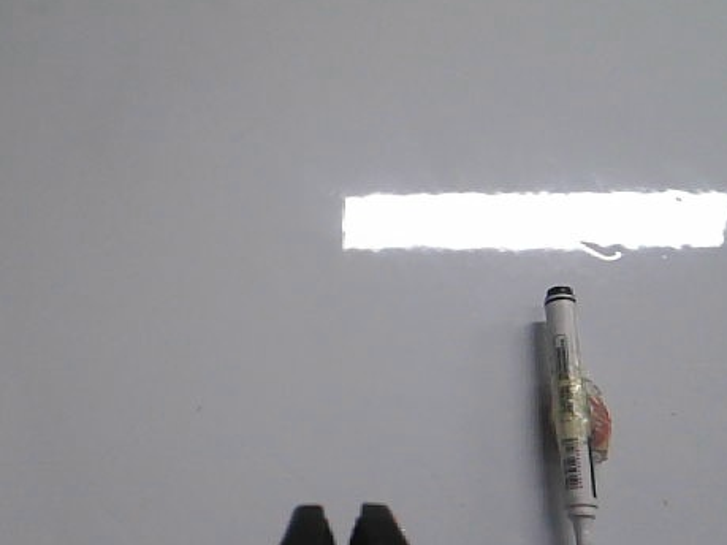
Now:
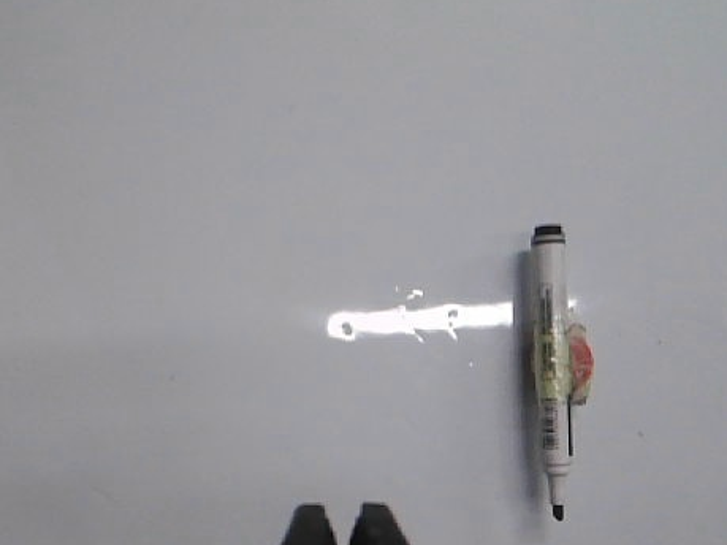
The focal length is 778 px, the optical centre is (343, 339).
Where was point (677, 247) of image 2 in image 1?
[679, 332]
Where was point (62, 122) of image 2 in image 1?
[136, 196]
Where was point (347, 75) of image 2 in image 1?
[381, 181]
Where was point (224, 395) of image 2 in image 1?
[247, 427]
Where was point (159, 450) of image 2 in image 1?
[176, 475]
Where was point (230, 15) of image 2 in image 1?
[287, 134]
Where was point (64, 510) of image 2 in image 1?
[69, 527]
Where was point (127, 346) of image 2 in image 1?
[161, 375]
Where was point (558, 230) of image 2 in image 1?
[568, 291]
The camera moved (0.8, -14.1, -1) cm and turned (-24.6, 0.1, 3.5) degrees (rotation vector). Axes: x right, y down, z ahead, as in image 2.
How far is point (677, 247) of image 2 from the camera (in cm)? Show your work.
Same point in image 1: (679, 332)
Lens distortion: small
Corrected for the turn = (679, 332) rotated by (24.6, -0.1, -3.5) degrees = (702, -50)
Parallax in y = -50 − 247 = -297 px
Pixels from centre = -50 − 339 = -389 px
Depth = (focal length × move down − pixels from centre × move ahead) / parallax = (778 × (-14.1) − (-389) × (-1)) / (-297) = (-10969.8 − 389) / (-297) = -11358.8 / (-297) = 38.2 cm
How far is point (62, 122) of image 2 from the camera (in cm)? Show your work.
Same point in image 1: (136, 196)
Lens distortion: small
Corrected for the turn = (136, 196) rotated by (24.6, -0.1, -3.5) degrees = (72, -189)
Parallax in y = -189 − 122 = -311 px
Pixels from centre = -189 − 339 = -528 px
Depth = (focal length × move down − pixels from centre × move ahead) / parallax = (778 × (-14.1) − (-528) × (-1)) / (-311) = (-10969.8 − 528) / (-311) = -11497.8 / (-311) = 37.0 cm
